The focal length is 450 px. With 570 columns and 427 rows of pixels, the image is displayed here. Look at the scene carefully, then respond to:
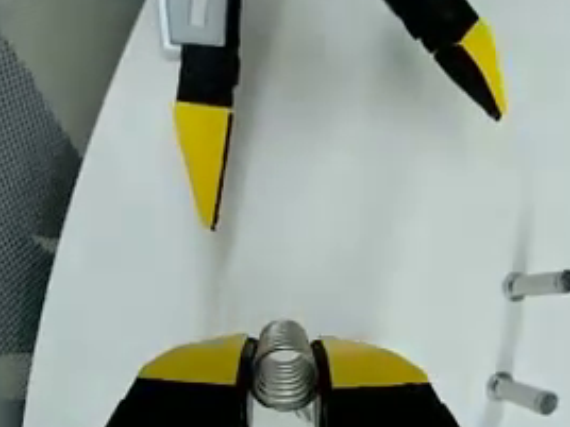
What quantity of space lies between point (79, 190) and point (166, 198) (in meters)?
0.06

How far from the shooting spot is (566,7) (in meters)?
0.27

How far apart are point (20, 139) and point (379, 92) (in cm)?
23.5

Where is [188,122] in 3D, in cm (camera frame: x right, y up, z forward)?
(-3.5, 3.3, 15.8)

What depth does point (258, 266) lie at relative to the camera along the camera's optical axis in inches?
9.68

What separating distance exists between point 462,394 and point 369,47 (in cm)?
21.8

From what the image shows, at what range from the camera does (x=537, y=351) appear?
0.23 metres

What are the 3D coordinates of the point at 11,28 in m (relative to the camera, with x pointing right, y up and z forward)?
(-0.180, 0.114, 0.237)

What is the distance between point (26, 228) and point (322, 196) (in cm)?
19.7

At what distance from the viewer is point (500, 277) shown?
239 millimetres

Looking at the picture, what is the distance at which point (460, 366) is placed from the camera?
23.1 cm

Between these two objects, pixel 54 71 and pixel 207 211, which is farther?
pixel 54 71

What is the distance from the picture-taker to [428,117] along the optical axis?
25.9 cm

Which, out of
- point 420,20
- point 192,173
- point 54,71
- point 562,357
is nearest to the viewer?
point 192,173

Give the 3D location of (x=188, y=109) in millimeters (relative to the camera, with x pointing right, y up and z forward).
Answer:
(-35, 37, 156)

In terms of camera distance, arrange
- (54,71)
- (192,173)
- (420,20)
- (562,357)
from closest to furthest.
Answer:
(192,173), (420,20), (562,357), (54,71)

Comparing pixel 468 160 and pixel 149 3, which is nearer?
pixel 468 160

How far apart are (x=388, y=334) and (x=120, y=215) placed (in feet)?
0.55

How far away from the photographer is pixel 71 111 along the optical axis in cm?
28.9

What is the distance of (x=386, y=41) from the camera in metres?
0.27

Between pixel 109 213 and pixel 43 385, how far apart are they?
119 millimetres

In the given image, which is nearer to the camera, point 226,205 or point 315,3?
point 226,205

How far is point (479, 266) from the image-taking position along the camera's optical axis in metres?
0.24
